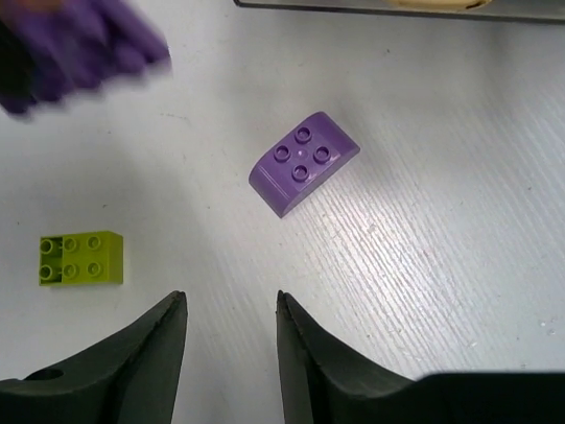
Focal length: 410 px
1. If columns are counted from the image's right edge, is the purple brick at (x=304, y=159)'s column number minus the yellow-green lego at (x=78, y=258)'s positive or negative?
Negative.
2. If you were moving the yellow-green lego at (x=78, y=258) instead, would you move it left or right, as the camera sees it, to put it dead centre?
Right.
